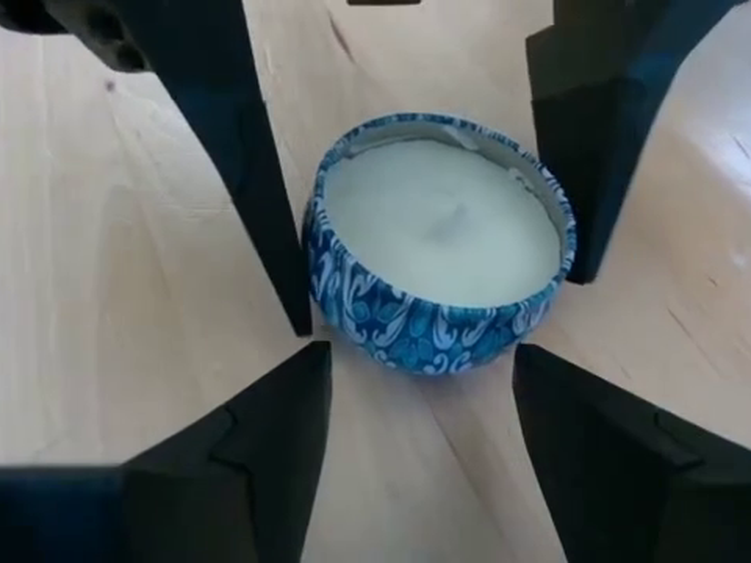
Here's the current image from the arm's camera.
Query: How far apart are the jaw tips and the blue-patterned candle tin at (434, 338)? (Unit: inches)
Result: 0.4 in.
